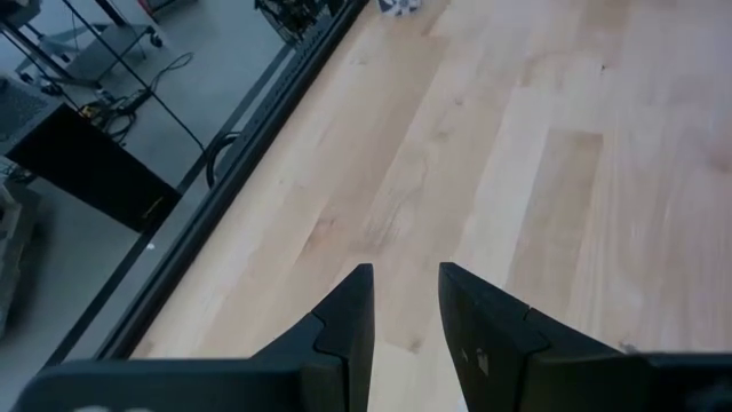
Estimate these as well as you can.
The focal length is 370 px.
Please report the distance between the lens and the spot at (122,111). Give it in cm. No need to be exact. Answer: I'd say 220 centimetres.
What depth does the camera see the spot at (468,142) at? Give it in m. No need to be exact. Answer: Around 0.37 metres.
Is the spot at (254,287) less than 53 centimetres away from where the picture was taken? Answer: yep
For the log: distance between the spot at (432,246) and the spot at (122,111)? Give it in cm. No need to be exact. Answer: Straight line: 250 centimetres.
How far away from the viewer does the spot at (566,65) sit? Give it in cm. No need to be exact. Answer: Approximately 39 centimetres.
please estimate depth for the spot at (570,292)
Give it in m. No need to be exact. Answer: Around 0.28 metres.
